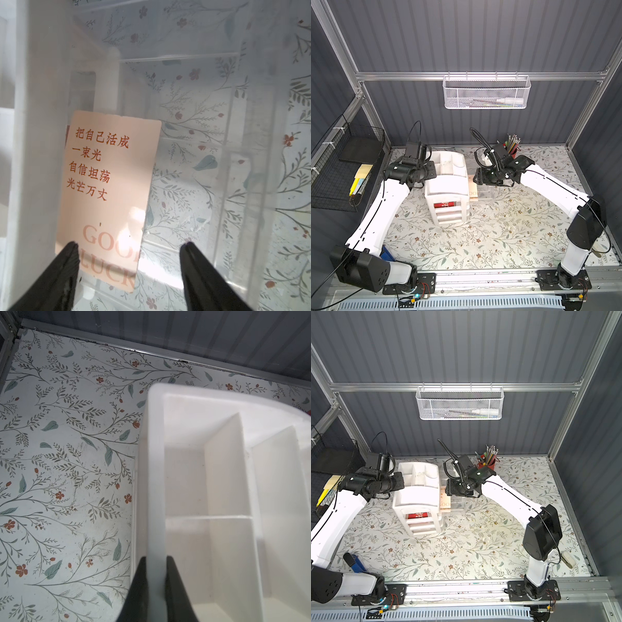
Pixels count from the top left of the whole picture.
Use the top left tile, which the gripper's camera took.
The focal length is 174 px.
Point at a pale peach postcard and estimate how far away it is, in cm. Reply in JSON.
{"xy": [106, 188], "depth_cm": 15.5}
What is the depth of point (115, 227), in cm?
15.0
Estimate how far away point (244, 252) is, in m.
0.23
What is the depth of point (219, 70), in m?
0.25
